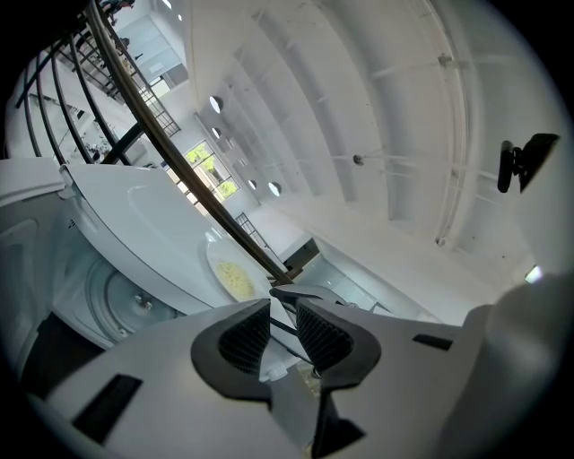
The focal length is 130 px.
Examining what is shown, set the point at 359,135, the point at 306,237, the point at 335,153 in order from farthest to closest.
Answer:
1. the point at 306,237
2. the point at 335,153
3. the point at 359,135

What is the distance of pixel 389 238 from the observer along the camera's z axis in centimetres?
249.6

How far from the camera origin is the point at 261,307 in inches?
3.56

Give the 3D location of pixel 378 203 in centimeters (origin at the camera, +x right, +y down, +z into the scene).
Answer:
(215.5, -69.2, 278.3)

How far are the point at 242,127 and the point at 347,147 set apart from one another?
3.935 m

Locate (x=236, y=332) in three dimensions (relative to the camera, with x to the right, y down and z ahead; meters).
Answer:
(-0.027, 0.054, 0.062)

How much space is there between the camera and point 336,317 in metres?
0.073

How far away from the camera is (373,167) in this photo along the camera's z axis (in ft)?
7.659

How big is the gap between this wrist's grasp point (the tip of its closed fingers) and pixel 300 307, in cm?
1.2

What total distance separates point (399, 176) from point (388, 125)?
3.105 ft

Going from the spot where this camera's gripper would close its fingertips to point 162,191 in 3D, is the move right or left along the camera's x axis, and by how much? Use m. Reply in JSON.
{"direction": "left", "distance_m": 0.237}

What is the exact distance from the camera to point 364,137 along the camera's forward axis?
2.077 meters

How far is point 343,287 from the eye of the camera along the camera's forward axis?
391.0cm

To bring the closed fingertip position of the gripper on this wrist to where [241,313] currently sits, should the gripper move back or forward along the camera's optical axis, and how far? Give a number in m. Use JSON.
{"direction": "back", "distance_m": 0.032}

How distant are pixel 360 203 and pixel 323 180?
1272 mm

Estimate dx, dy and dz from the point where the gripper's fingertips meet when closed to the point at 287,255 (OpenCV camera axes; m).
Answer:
(0.054, 0.692, 4.351)

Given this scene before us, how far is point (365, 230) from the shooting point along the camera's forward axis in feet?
9.568

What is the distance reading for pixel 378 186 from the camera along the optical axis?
2.502m

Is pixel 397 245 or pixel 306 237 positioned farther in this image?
pixel 306 237

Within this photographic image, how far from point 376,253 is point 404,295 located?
97.4cm

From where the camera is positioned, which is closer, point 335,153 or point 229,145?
point 335,153

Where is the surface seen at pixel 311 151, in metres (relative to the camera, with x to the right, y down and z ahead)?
(0.708, -2.196, 3.343)

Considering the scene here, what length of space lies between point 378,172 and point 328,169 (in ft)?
4.479

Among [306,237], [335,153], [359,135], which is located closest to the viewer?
[359,135]

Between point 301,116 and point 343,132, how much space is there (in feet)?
3.753

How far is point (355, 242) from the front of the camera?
2.860 meters

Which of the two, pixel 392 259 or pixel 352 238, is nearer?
pixel 392 259
